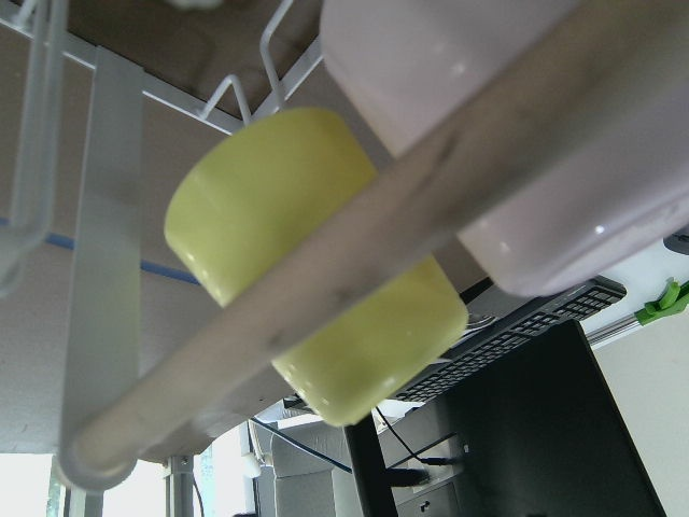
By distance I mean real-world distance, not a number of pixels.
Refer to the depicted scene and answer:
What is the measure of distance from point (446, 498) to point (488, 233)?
1.784ft

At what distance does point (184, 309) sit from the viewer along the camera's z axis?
393mm

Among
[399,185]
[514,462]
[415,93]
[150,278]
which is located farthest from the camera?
[514,462]

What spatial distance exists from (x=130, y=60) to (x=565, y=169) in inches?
7.84

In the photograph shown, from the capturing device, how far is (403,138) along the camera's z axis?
0.387 ft

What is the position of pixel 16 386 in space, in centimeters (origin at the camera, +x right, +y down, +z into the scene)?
(-29.2, 11.5, 44.0)

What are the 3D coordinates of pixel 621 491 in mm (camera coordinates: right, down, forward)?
(228, 194, 410)

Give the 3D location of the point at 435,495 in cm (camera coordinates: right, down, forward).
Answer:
(10.5, 27.9, 58.0)

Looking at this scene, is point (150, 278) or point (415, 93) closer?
point (415, 93)

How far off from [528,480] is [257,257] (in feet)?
1.501

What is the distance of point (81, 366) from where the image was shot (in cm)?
13.1

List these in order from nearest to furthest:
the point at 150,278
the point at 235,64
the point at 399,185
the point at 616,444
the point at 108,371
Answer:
the point at 399,185
the point at 108,371
the point at 235,64
the point at 150,278
the point at 616,444

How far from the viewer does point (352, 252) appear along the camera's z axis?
0.228 ft

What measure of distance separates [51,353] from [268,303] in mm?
407

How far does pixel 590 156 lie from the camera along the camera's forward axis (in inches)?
3.62

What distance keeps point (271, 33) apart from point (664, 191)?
0.174 metres

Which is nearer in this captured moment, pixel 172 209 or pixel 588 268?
pixel 588 268

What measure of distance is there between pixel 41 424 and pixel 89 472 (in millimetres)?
496

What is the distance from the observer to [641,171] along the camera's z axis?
9.1 centimetres

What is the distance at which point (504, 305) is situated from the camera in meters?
0.595

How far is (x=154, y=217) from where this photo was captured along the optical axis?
0.988 ft

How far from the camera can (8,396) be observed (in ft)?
1.488

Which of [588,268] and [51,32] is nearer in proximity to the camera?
[588,268]
